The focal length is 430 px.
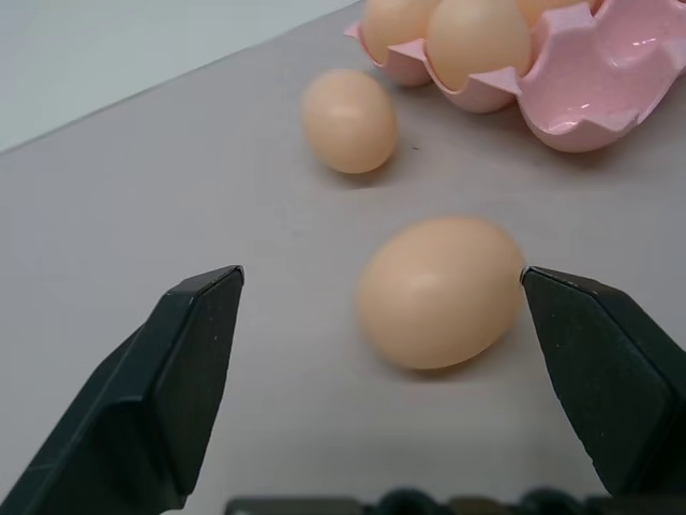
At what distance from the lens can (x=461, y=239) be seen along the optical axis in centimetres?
10.5

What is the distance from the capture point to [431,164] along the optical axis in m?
0.171

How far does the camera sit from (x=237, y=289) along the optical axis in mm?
97

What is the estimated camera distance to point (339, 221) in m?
0.162

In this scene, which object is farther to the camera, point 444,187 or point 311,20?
point 311,20

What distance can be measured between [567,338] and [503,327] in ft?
0.082

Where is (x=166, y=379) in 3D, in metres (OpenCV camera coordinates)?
(-0.026, 0.018, 0.062)

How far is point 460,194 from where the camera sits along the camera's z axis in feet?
0.516

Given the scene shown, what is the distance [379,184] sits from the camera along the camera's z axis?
0.171m

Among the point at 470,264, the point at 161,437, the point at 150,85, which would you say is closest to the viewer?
the point at 161,437

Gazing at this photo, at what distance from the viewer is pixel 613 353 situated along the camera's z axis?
69 mm

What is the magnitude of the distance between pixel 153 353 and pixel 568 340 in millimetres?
76

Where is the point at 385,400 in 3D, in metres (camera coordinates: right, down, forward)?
(0.011, 0.038, 0.114)

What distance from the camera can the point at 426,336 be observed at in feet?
0.338

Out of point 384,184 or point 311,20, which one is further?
point 311,20

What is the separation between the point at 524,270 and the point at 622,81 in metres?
0.099

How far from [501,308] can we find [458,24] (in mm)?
111

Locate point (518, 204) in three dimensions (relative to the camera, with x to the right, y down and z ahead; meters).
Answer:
(0.061, -0.020, 0.148)

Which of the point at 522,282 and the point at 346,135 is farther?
the point at 346,135

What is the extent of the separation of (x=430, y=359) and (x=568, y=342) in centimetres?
3.5

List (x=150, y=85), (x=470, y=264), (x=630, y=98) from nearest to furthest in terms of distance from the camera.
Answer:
(x=470, y=264), (x=630, y=98), (x=150, y=85)

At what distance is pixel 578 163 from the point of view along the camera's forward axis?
15.5 cm
